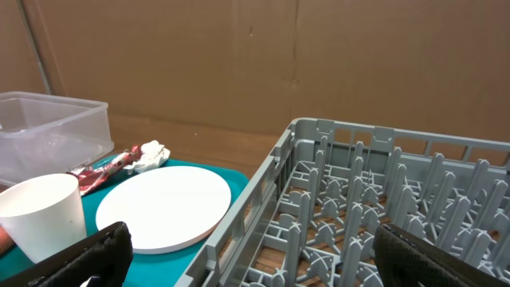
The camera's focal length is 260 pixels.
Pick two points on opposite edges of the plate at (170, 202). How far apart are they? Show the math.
True size ~ 18.2 cm
Opposite edges: (98, 228), (229, 192)
Size in the image = sqrt((229 - 98)**2 + (228 - 192)**2) = 136 px
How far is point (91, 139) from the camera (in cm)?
52.2
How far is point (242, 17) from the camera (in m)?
0.580
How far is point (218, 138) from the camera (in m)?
0.648
